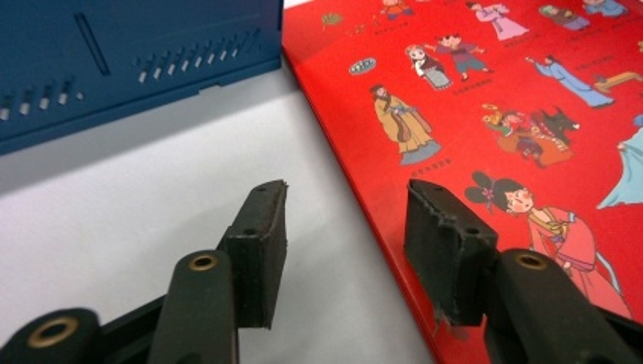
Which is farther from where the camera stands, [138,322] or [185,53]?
[185,53]

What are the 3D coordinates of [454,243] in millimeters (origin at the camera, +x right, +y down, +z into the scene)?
(29, 13, 71)

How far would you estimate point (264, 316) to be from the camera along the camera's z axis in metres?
0.073

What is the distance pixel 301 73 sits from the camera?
0.165 metres

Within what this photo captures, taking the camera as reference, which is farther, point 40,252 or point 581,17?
point 581,17

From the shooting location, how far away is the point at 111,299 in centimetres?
10.5

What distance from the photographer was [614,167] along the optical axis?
0.106 metres

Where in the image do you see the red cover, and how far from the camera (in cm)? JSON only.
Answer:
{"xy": [493, 99], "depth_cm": 13.7}

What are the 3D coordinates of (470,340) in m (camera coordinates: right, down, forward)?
(0.039, 0.041, 0.084)

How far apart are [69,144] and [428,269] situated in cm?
14.8

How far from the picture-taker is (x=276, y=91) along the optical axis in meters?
0.174

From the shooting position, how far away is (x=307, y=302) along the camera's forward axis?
0.371 ft

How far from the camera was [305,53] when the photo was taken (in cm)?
17.2

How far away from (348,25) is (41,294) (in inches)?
7.02

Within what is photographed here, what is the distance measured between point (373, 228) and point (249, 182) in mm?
59

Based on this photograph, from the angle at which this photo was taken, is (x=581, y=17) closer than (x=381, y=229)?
No

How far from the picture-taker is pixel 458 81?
0.149 m

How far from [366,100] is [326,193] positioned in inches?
1.78
